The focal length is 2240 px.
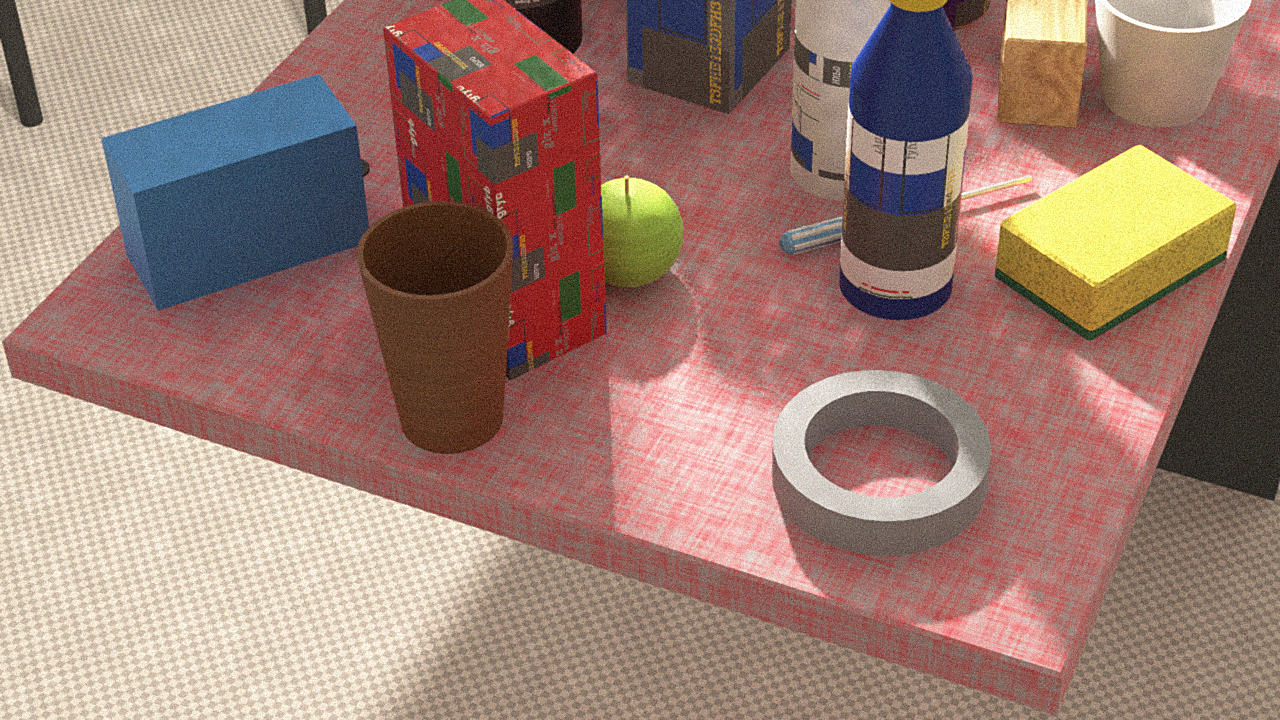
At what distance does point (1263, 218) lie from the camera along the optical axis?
2076mm

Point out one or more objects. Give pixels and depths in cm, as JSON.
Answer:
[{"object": "block", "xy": [1042, 62], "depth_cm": 130.7}, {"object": "sponge", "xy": [1114, 241], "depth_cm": 119.3}]

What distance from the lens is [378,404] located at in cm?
116.5

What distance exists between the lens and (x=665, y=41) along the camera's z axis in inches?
52.85

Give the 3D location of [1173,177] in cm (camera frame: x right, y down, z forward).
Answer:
(29.4, -10.1, 123.3)

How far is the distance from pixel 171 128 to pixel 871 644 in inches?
18.60

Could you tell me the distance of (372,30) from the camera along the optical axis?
1428mm

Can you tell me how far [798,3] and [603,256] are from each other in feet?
0.62

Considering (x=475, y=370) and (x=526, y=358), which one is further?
(x=526, y=358)

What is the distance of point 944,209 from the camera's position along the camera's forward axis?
1.17m

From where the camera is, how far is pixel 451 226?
111.5cm

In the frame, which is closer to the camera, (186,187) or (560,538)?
(560,538)

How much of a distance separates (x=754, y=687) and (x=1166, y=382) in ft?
3.30

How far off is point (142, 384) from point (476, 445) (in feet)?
0.61

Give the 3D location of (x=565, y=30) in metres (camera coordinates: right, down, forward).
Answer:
(-0.046, -0.204, 1.386)

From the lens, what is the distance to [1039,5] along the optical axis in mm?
1326

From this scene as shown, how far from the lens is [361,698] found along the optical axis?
2.11 meters
